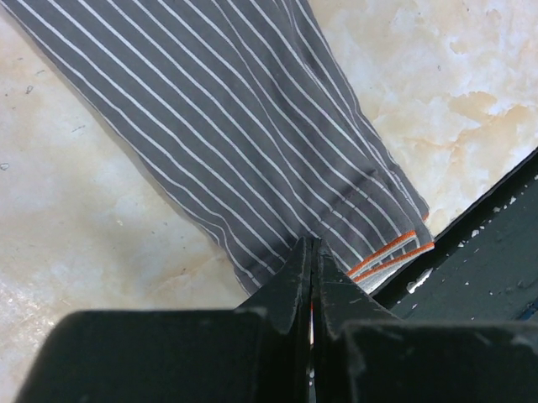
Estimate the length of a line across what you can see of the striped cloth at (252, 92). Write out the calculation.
Physical size ≈ 9.2 cm
Edge pixels: (154, 176), (321, 34)
Size in the image = √((321 - 154)² + (176 - 34)²) = 219 px
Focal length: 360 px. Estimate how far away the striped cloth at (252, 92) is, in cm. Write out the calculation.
Depth = focal length × physical size / size in the image = 360 × 9.2 / 219 = 15.1 cm
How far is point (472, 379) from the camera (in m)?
0.030
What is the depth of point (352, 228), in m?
0.163
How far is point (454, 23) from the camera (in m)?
0.181
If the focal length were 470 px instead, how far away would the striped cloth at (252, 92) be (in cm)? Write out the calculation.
Depth = focal length × physical size / size in the image = 470 × 9.2 / 219 = 19.7 cm
